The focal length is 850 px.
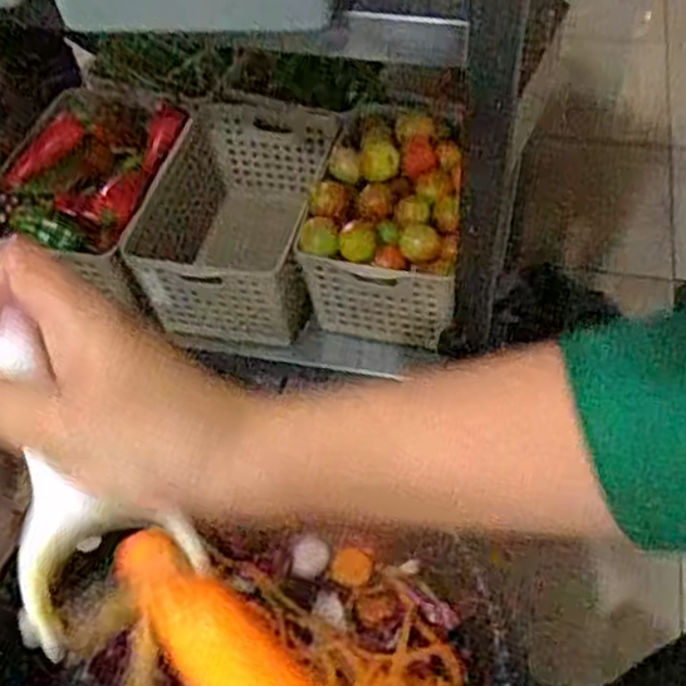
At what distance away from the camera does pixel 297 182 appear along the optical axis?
109.6 centimetres

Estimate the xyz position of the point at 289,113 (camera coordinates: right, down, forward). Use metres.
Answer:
(-0.064, -0.277, 1.025)

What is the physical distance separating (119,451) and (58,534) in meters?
0.04

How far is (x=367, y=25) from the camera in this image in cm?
59.2

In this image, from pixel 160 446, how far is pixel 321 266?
0.61 meters

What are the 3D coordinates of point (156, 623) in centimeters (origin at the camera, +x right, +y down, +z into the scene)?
(-6.5, 9.8, 30.2)

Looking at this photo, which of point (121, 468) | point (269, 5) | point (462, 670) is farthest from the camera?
point (462, 670)

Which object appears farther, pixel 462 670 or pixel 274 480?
pixel 462 670

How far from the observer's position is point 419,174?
95.6 cm

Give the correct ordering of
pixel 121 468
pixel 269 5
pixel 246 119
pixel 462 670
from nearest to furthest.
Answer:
pixel 121 468 < pixel 269 5 < pixel 462 670 < pixel 246 119

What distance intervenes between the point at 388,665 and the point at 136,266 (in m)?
0.48

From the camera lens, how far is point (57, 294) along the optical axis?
0.31m

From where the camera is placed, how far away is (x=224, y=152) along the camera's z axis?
3.562 ft

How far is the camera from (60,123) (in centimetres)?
100.2

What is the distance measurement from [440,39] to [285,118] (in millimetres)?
463

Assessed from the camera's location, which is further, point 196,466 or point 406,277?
point 406,277

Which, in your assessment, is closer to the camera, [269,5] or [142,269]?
[269,5]

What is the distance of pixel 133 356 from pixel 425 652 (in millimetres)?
598

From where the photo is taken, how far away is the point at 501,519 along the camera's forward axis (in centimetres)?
31.4

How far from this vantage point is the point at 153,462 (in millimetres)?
299

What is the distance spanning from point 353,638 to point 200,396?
56.3 centimetres

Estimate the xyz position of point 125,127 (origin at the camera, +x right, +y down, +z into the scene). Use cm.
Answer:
(-27.4, -27.2, 108.4)

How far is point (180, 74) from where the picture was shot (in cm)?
104.1
